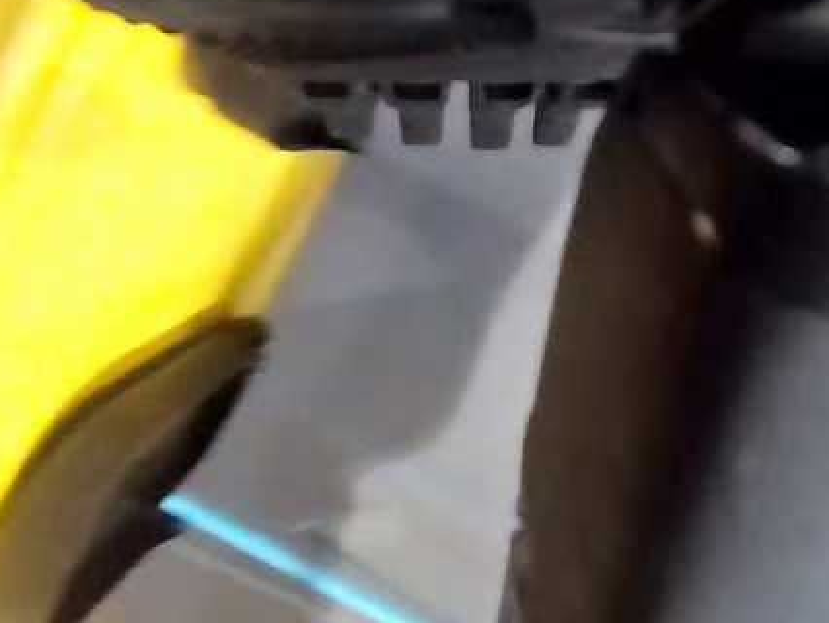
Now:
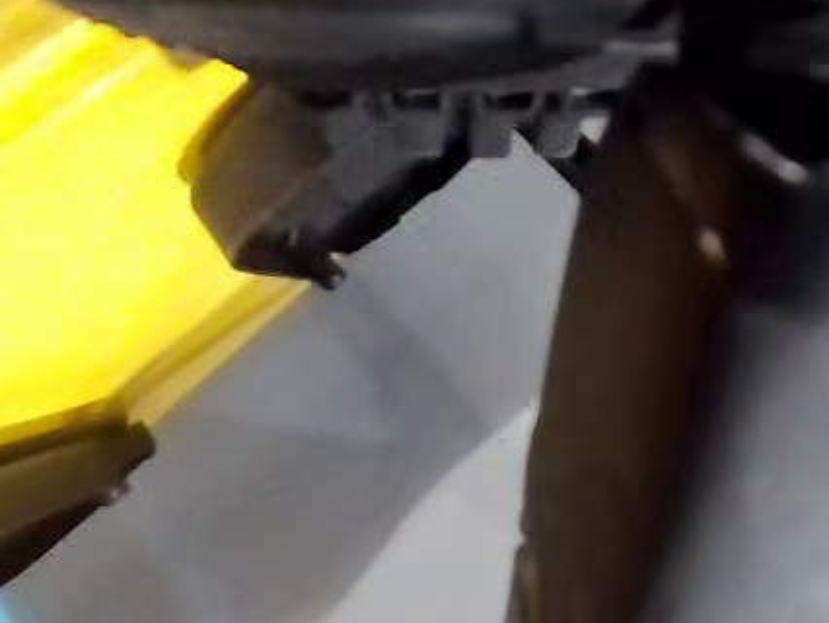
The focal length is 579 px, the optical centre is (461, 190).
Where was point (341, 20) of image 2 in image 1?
on the gripper
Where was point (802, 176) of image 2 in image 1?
on the gripper
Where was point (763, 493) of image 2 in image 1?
moved
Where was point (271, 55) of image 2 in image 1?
on the gripper
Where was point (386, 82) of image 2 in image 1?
on the gripper
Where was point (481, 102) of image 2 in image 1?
on the gripper
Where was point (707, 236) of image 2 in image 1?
on the gripper
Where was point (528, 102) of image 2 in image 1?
on the gripper
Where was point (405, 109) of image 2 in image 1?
on the gripper
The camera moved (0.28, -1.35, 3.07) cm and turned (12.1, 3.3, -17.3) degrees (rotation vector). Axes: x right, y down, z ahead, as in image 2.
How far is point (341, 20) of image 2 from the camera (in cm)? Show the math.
Same point in image 1: it moves with the camera, so can't triangulate
Depth by eye ≈ 5.9 cm
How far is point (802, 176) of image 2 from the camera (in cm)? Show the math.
Same point in image 1: it moves with the camera, so can't triangulate
Depth by eye ≈ 4.3 cm
